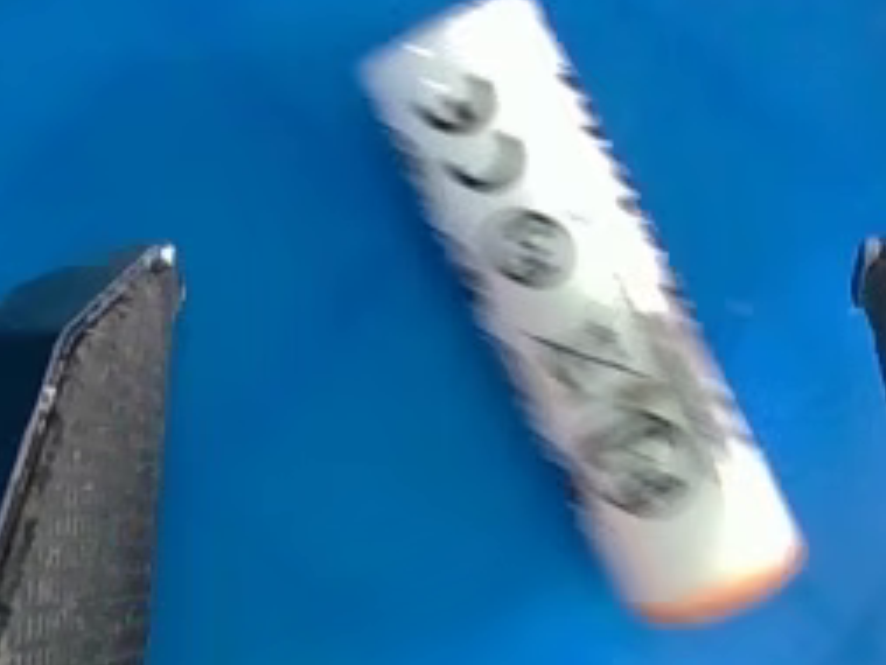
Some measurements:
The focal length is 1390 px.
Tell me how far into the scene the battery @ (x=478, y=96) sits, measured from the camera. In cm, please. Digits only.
11.3
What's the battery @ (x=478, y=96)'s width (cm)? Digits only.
1.6
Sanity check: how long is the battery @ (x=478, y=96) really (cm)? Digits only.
5.7
